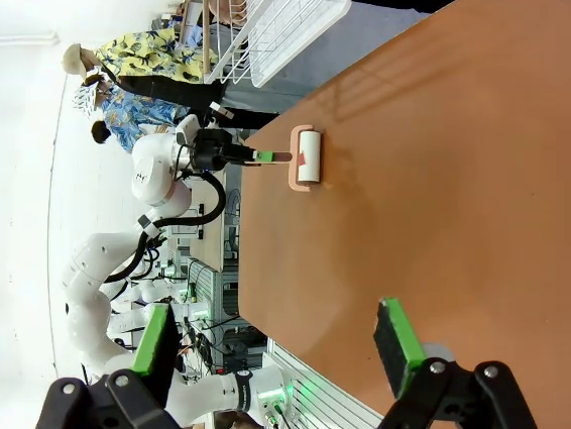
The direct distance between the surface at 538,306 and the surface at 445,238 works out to 16.0cm.
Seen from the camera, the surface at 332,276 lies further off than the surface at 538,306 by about 40.5cm.
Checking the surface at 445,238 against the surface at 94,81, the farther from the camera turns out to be the surface at 94,81.
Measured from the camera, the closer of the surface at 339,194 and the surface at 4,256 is the surface at 339,194.
